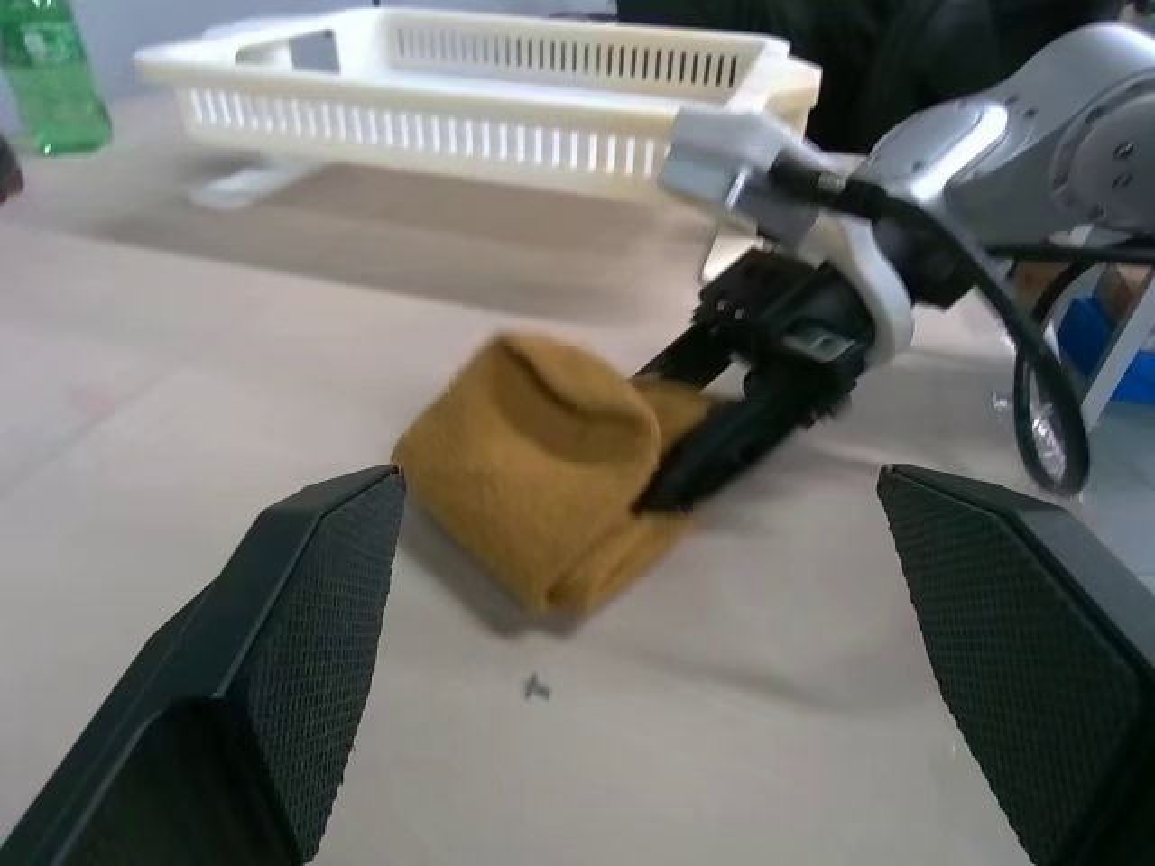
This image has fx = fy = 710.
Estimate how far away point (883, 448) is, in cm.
27.7
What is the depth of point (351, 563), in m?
0.082
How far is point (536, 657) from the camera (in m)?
0.199
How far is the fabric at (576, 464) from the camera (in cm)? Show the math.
Real size ≈ 8.8 cm
Edges: (472, 362), (664, 549)
Apparent size = √((664 − 472)² + (549 − 362)²) = 268 px
Depth = focal length × real size / apparent size = 710 × 8.8 / 268 = 23.3 cm
